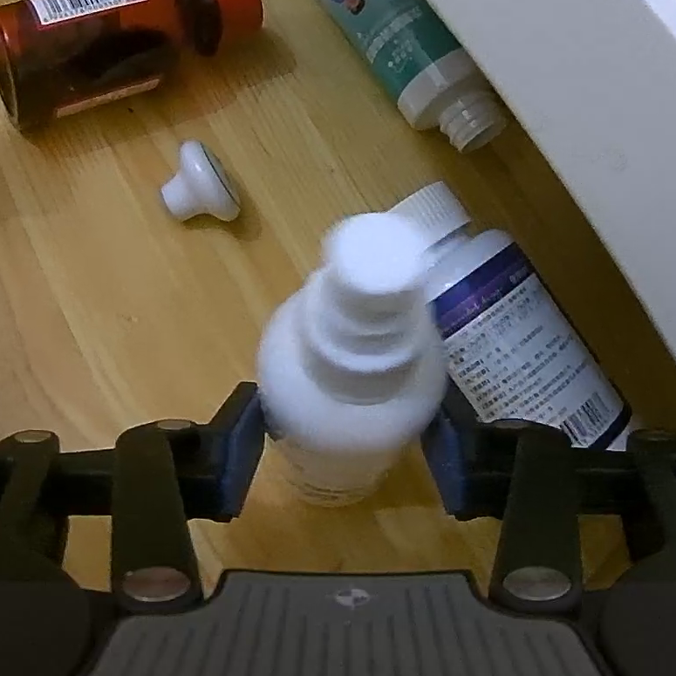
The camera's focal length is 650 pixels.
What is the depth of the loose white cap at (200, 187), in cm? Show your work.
Real size ≈ 2.5 cm
Opposite edges: (200, 217), (202, 143)
Size in pixels = sqrt((202 - 200)^2 + (217 - 143)^2) = 74 px
Depth = focal length * real size / size in pixels = 650 * 2.5 / 74 = 22.0 cm
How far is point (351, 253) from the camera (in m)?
0.089
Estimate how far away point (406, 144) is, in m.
0.268
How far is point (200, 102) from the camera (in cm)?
24.1
